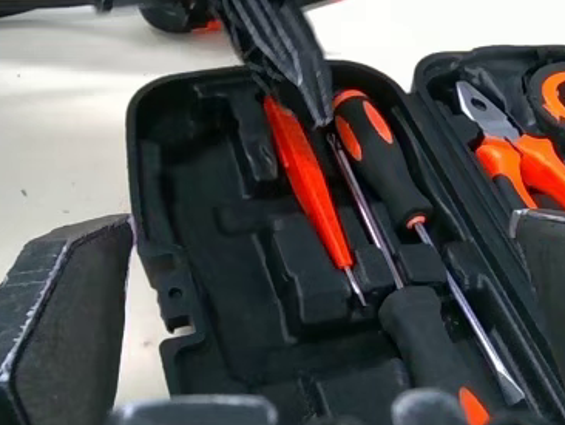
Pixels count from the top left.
Depth order question: does the thin orange screwdriver at 304,181 come after the point at 380,353 going away from the camera?
[A] No
[B] Yes
=> [B] Yes
What's the distance from my viewpoint to the point at 300,249?
[A] 0.523 metres
[B] 0.052 metres
[C] 0.112 metres
[D] 0.242 metres
=> [D] 0.242 metres
What distance separates the point at 465,286 from the camera?
[A] 0.386 metres
[B] 0.242 metres
=> [B] 0.242 metres
